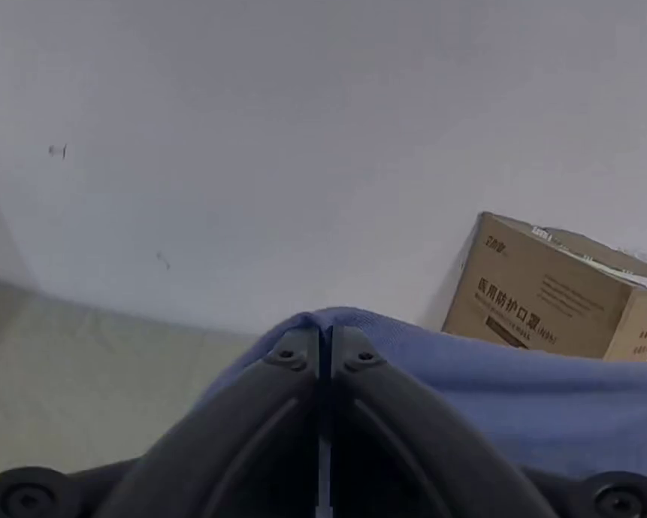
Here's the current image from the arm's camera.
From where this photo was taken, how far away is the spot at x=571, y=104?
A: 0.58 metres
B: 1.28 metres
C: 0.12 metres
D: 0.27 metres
B
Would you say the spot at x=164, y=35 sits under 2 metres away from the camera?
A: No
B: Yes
B
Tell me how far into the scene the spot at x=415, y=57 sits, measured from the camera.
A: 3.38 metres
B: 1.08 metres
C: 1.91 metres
B
